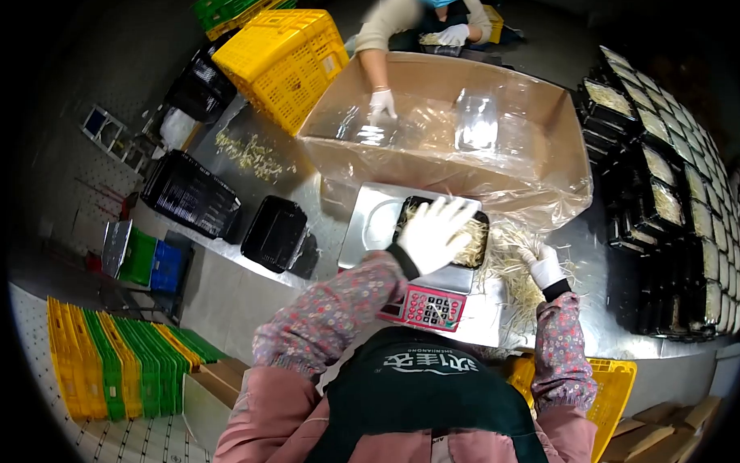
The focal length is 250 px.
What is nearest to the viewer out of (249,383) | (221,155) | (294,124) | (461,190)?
(249,383)

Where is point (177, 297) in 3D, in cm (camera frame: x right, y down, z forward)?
(-159.9, 54.3, 154.5)

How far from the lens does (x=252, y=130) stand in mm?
986

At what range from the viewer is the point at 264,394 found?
0.206 meters

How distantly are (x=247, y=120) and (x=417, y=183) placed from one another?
927 mm

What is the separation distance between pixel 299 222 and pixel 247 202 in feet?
0.944

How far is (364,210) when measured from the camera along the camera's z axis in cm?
59.4

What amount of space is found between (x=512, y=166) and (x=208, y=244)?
106.5 cm

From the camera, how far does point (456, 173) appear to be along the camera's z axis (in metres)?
0.506

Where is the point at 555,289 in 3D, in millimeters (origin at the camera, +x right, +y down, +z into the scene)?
(333, 106, 350)

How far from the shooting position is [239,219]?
77.8 centimetres

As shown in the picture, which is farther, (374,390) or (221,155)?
(221,155)

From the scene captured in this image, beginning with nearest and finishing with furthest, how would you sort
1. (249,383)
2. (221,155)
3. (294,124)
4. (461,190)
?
(249,383), (461,190), (294,124), (221,155)

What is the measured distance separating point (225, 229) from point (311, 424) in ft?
2.461

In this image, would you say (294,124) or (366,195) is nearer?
(366,195)

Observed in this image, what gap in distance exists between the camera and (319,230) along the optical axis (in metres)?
0.709

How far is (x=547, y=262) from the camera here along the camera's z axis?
36.1cm

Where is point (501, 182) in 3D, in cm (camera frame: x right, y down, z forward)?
(27.5, -10.3, 46.4)

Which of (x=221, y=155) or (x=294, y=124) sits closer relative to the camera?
(x=294, y=124)

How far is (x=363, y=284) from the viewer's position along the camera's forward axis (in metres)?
0.347

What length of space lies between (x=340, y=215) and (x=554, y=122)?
0.787 meters

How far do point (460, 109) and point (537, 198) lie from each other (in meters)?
0.397

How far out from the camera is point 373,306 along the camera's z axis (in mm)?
353
